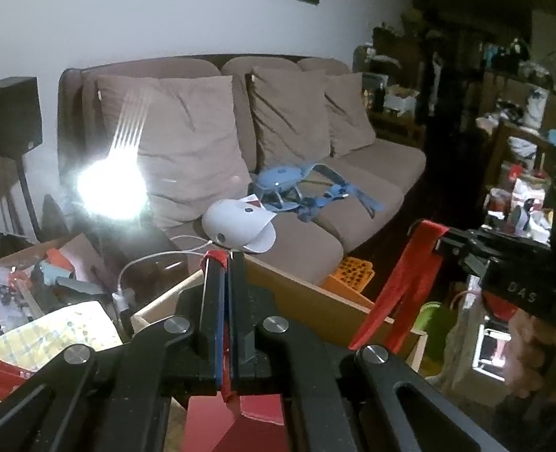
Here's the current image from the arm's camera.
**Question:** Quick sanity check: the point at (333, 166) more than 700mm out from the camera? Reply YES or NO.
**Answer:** YES

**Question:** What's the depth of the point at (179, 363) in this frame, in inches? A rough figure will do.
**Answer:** 3in

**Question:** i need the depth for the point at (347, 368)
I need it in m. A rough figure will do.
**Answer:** 0.07m

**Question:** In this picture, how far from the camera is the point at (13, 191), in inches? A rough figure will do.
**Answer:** 34in

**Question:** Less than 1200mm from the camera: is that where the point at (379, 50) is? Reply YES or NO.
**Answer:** NO

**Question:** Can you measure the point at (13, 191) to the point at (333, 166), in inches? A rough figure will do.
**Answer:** 57in

